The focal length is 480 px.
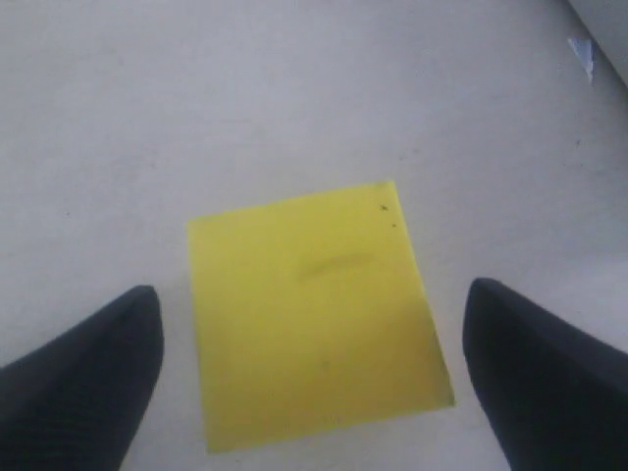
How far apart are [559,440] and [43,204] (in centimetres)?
20.8

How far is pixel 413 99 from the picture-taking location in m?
0.22

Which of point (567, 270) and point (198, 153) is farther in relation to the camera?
point (198, 153)

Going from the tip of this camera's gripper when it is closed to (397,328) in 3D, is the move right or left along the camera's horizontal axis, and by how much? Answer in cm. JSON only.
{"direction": "right", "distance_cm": 2.0}

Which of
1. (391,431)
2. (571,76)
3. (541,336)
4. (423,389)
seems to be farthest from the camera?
(571,76)

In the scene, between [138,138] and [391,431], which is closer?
[391,431]

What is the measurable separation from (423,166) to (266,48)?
9.8 centimetres

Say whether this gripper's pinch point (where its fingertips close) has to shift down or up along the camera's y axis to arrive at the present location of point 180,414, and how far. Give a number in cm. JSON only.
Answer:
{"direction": "down", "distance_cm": 4.0}

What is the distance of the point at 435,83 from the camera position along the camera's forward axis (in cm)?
22.2

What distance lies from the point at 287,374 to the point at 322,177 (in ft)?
0.34

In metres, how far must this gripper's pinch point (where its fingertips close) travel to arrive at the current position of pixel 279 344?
0.01

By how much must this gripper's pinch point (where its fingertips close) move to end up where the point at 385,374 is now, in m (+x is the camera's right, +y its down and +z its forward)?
(0.016, 0.008, -0.001)

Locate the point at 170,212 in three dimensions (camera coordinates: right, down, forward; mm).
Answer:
(-60, 0, 205)

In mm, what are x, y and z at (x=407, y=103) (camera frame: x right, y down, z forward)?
(43, -50, 219)

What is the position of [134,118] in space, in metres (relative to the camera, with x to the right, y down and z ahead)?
(-0.082, -0.044, 0.226)

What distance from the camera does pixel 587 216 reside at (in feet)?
0.63

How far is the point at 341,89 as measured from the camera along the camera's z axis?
22.4cm

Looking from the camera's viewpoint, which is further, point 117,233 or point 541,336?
point 117,233

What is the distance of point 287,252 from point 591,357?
0.246ft

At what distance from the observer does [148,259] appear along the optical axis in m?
0.20

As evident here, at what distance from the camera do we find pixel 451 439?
0.16 m

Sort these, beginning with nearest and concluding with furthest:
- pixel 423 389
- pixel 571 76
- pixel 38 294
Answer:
pixel 423 389
pixel 38 294
pixel 571 76

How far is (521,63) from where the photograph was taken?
223 mm

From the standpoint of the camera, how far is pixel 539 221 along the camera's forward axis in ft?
0.63

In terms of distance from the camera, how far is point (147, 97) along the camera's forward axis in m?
0.23

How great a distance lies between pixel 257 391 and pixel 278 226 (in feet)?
0.14

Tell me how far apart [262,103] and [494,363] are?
0.16m
